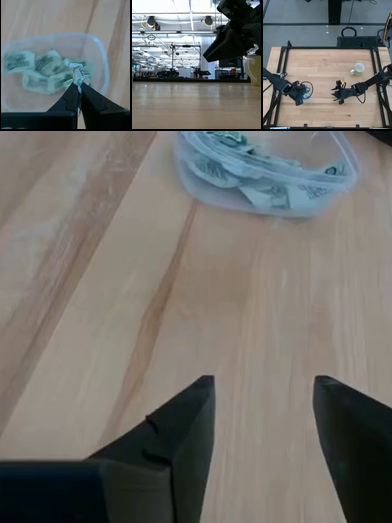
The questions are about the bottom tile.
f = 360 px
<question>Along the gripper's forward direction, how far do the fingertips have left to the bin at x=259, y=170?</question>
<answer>17 centimeters.</answer>
